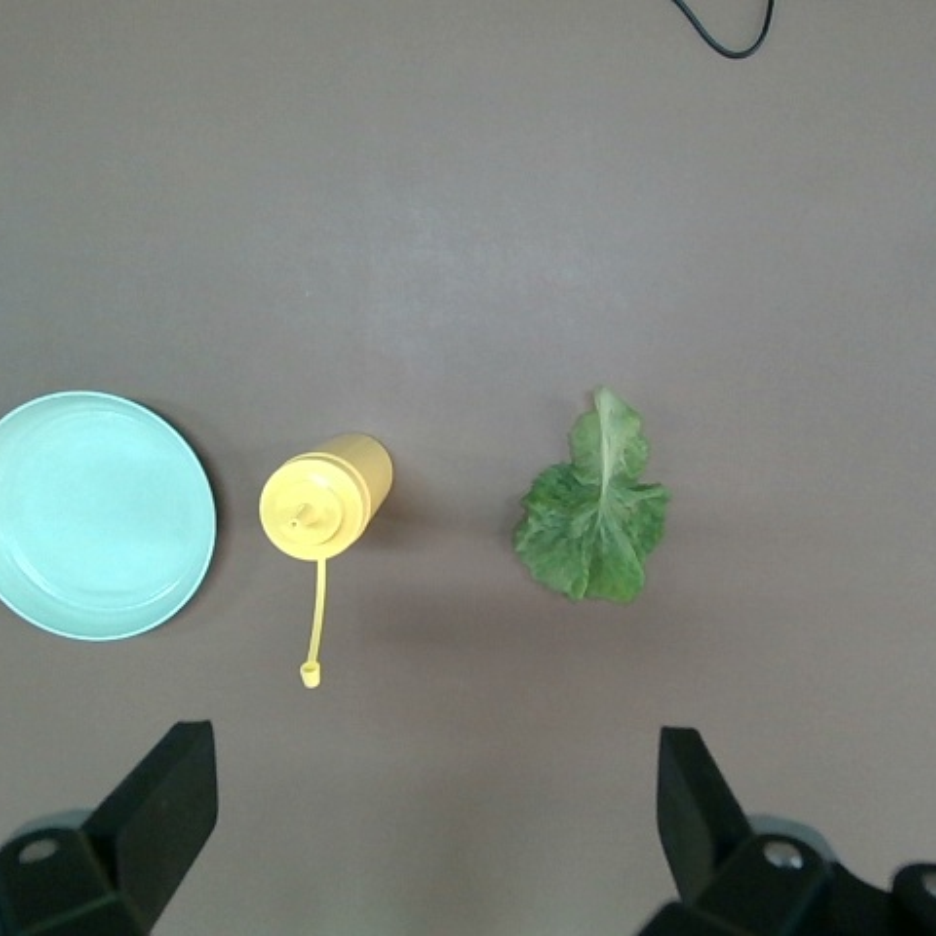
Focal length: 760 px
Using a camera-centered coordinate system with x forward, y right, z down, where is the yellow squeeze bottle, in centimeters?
(43.6, -9.9, 1.6)

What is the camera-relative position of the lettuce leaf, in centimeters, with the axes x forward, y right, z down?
(59.6, 7.4, 5.0)

